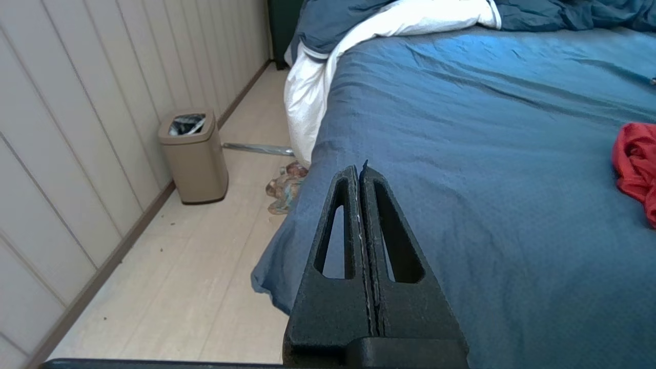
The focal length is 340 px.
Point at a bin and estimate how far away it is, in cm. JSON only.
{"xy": [192, 149], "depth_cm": 95.1}
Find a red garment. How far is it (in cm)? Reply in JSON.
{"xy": [634, 149], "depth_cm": 39.9}
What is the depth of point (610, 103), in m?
0.555
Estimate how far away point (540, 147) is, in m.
0.451
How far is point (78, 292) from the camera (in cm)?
77.4
